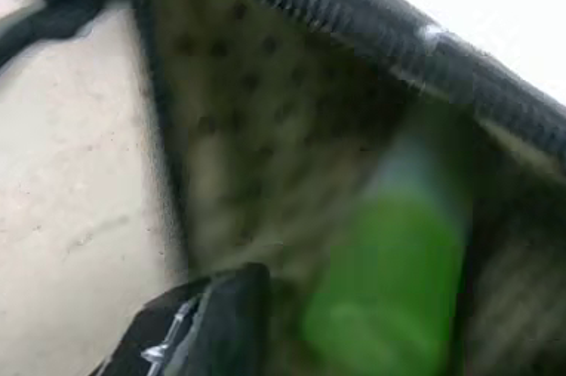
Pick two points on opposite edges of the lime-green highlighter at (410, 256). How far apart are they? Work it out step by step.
Actual size ≈ 2.3 cm
Edges: (345, 228), (459, 277)
Apparent size = sqrt((459 - 345)^2 + (277 - 228)^2) = 124 px
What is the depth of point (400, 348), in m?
0.094
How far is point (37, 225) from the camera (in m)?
0.161
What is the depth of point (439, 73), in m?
0.066
